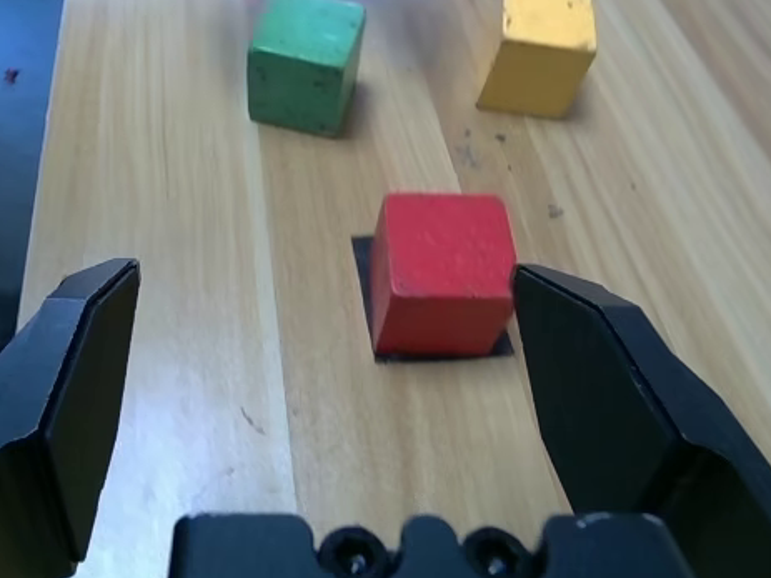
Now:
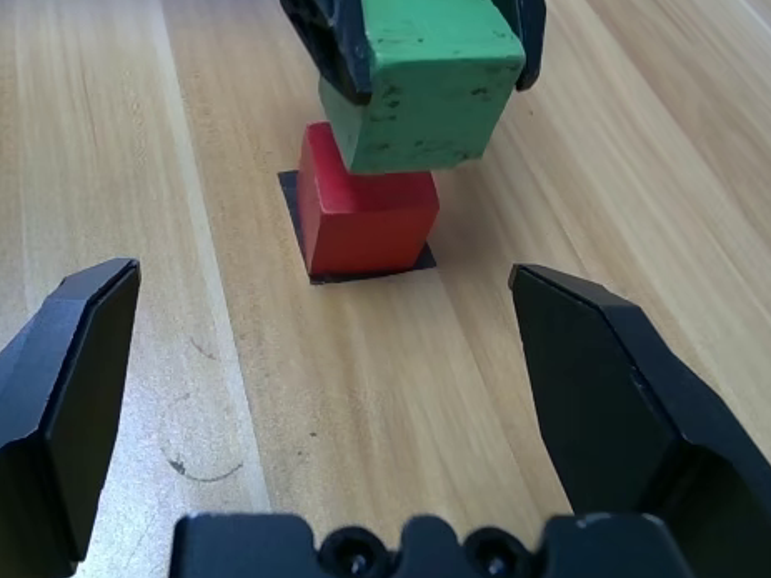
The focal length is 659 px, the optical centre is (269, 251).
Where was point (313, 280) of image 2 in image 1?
[378, 358]
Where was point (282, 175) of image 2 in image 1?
[355, 240]
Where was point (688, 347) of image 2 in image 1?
out of view
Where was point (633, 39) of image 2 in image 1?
[760, 115]
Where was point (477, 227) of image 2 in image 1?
hidden
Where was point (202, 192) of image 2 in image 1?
[270, 250]
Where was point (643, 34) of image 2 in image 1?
out of view
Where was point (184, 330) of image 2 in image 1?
[235, 398]
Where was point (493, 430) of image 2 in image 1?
hidden
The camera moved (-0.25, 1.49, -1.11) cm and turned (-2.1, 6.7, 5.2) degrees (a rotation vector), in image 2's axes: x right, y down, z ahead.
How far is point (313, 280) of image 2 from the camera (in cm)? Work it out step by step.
Match in image 1: (378, 358)
Lens distortion: small
Corrected for the turn = (378, 358) rotated by (2.1, -6.7, -5.2) degrees = (308, 325)
Parallax in y = 325 - 280 = 45 px
Pixels from centre = 325 - 251 = 74 px
Depth = (focal length * move down - pixels from centre * move ahead) / parallax = (659 * 1.49 - 74 * (-1.11)) / 45 = (981.91 - (-82.14)) / 45 = 1064.05 / 45 = 23.6 cm
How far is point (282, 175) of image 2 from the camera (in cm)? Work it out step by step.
Match in image 1: (355, 240)
Lens distortion: small
Corrected for the turn = (355, 240) rotated by (2.1, -6.7, -5.2) degrees = (275, 212)
Parallax in y = 212 - 175 = 37 px
Pixels from centre = 212 - 251 = -39 px
Depth = (focal length * move down - pixels from centre * move ahead) / parallax = (659 * 1.49 - (-39) * (-1.11)) / 37 = (981.91 - 43.29) / 37 = 938.62 / 37 = 25.4 cm
